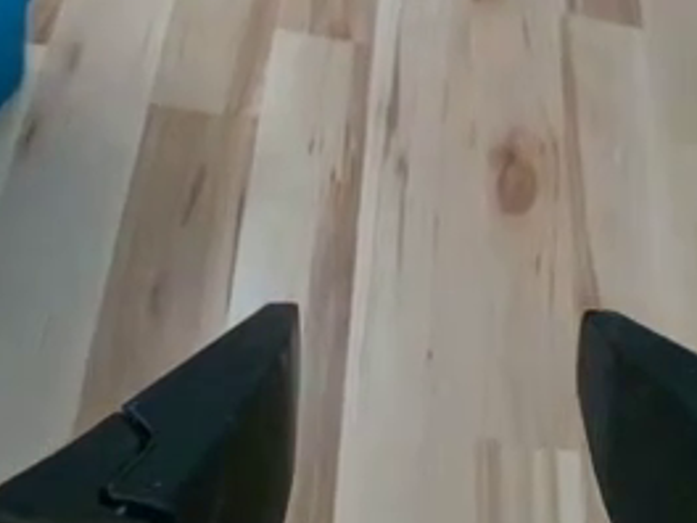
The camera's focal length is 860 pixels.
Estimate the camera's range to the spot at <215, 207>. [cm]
roughly 33 cm
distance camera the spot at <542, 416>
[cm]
roughly 32 cm
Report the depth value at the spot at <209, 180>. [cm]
roughly 34 cm
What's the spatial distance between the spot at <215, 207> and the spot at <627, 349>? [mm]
roughly 257 mm
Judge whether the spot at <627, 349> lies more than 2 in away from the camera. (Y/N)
Y
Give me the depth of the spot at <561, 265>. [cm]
roughly 35 cm
